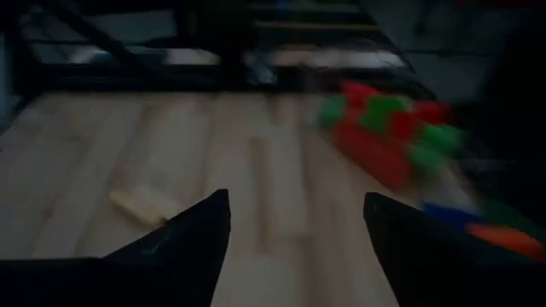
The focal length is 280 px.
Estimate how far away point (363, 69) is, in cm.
59.9
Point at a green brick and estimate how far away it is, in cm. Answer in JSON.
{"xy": [333, 107], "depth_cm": 46.1}
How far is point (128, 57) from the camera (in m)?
0.542
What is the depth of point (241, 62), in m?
0.562
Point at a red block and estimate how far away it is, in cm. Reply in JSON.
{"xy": [378, 156], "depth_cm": 39.9}
